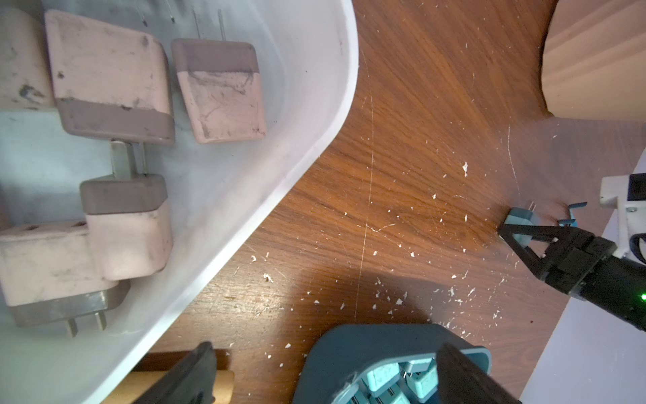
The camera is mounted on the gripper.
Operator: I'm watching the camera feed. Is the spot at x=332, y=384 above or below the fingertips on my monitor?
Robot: below
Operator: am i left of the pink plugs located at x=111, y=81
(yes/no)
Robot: no
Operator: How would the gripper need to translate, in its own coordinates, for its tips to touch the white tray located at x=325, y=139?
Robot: 0.1 centimeters to the right, then 6.7 centimeters up, then 5.6 centimeters forward
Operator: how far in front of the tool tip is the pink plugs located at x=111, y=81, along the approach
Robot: 5.2 centimeters
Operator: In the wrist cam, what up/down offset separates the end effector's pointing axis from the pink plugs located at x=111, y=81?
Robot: 9.1 centimeters up
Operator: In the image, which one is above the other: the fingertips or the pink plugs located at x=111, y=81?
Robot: the pink plugs located at x=111, y=81
